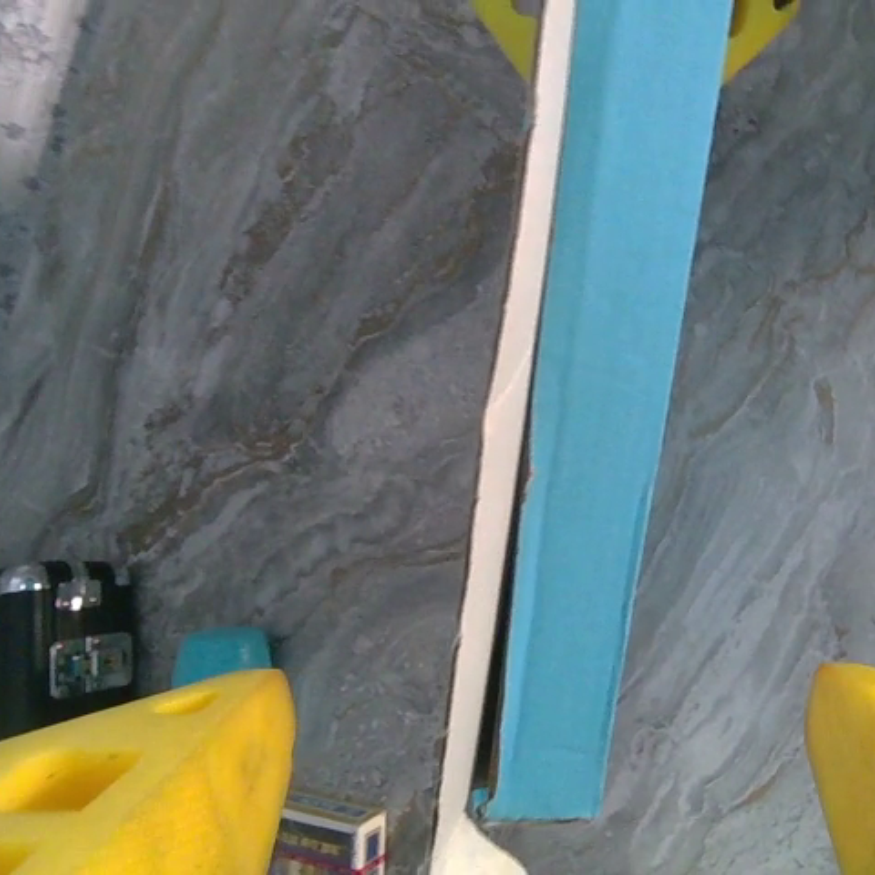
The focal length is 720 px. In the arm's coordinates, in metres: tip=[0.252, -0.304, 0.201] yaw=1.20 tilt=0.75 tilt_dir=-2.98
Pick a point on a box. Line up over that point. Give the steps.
Box: pixel (330, 837)
Going straight down, the gripper lands at: (763, 619)
Error right in the image: about -0.176 m
Error up in the image: about -0.093 m
Image right, in the arm's axes = (cos(yaw), sin(yaw)) = (cos(1.20), sin(1.20)) = (0.362, 0.932)
Image up, in the arm's axes = (-sin(yaw), cos(yaw)) = (-0.932, 0.362)
Move = error right * image right + error up * image up = -0.176 * (0.362, 0.932) + (-0.093) * (-0.932, 0.362) = (0.023, -0.198) m
Goal = tip + move = (0.252, -0.304) + (0.023, -0.198) = (0.275, -0.502) m
Distance to move = sqrt(0.023^2 + (-0.198)^2) = 0.199 m
Lined up already (within 0.02 m)? 0.199 >= 0.02, so no
